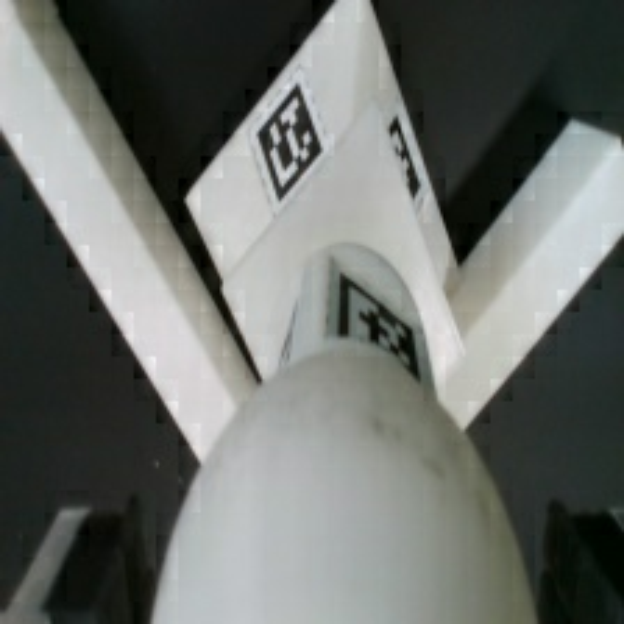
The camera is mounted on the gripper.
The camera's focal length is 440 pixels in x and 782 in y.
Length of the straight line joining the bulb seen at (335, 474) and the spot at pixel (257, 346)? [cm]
8.2 centimetres

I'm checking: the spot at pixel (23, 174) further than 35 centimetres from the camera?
No

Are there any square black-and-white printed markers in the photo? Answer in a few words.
Yes, there are.

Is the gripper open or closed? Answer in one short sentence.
The photo doesn't show clearly whether the gripper is open or closed.

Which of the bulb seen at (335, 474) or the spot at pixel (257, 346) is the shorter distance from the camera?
The bulb seen at (335, 474)

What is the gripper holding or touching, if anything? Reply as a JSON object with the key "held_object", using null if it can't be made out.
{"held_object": null}

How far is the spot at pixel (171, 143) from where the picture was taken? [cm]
18.1 centimetres

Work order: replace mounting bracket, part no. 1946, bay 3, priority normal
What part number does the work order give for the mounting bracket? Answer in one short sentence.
The part number for the mounting bracket is 1946.

